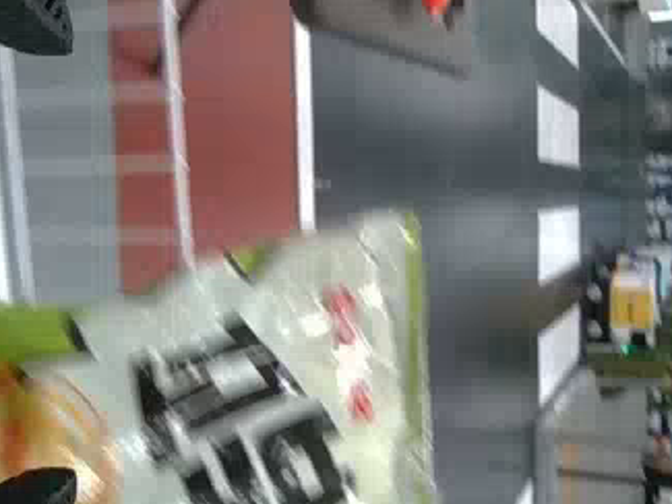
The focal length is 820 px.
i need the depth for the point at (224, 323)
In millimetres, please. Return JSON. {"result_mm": 247}
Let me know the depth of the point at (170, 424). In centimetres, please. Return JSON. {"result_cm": 23.6}
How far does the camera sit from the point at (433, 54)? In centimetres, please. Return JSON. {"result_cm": 134.3}
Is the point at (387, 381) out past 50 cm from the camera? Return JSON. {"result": false}
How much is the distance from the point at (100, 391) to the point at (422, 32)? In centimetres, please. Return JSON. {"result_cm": 115.9}
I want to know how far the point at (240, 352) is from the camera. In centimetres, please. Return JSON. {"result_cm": 24.5}
